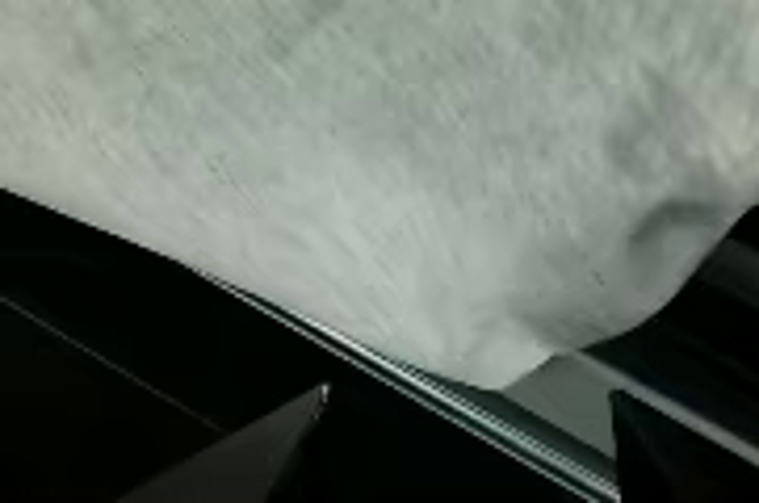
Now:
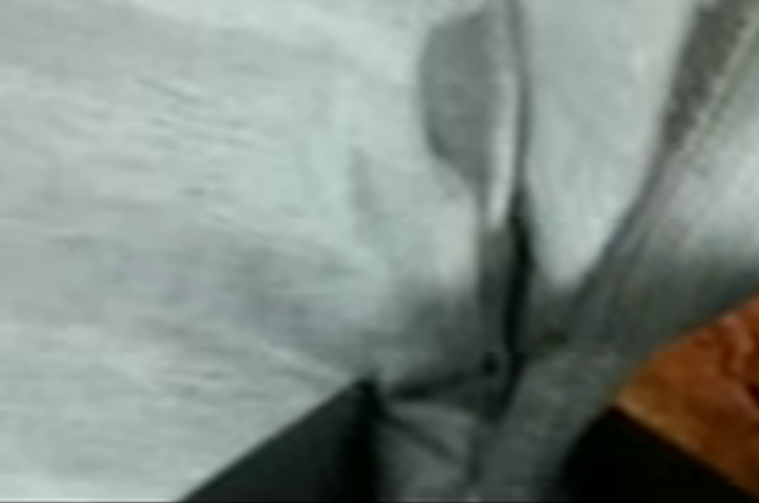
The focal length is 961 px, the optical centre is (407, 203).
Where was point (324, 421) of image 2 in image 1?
on the gripper
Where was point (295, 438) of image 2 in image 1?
on the gripper
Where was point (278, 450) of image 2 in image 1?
on the gripper
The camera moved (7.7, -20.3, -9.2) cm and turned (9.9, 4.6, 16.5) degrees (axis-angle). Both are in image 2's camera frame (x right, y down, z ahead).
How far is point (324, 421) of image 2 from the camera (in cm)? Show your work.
Same point in image 1: it moves with the camera, so can't triangulate
Depth ≈ 14.3 cm
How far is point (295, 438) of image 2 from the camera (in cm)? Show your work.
Same point in image 1: it moves with the camera, so can't triangulate
Depth ≈ 13.5 cm
